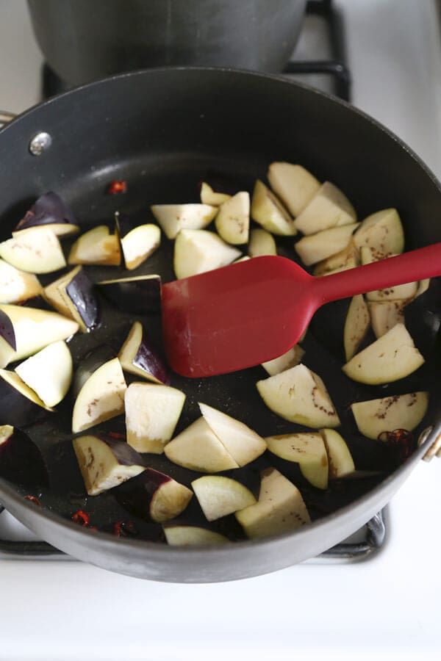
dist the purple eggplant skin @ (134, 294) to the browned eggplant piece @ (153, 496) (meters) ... 0.137
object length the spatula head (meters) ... 0.095
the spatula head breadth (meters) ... 0.059
